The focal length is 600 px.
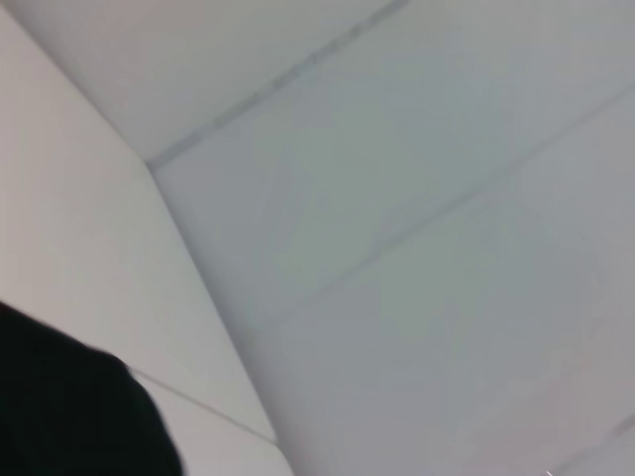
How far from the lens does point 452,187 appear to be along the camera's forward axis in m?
0.90

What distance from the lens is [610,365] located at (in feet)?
2.48

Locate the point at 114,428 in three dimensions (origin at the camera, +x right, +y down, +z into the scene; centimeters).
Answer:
(-12.8, 12.3, 39.9)

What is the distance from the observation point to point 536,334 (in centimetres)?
79.3

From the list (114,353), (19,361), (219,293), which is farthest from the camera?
(219,293)

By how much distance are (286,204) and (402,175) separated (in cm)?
18.7

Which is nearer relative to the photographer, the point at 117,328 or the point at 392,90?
the point at 117,328

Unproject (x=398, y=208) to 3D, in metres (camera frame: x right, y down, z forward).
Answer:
(0.132, -0.049, 0.908)

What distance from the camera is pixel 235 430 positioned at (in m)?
0.66

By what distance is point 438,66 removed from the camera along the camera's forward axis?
3.184ft

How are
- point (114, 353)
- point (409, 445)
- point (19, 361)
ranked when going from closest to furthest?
point (19, 361) → point (114, 353) → point (409, 445)

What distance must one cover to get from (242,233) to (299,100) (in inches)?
9.86

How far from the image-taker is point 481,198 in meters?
0.88

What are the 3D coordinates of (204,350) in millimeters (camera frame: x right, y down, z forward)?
(-127, 131, 727)

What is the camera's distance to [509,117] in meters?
0.91

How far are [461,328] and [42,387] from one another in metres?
0.59

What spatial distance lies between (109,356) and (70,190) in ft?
0.77

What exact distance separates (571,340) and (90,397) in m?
0.61

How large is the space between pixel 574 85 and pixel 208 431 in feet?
2.33

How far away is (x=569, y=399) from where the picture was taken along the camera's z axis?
0.75 meters

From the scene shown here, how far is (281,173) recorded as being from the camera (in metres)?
0.98

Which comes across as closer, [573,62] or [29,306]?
[29,306]

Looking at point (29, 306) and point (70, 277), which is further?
point (70, 277)
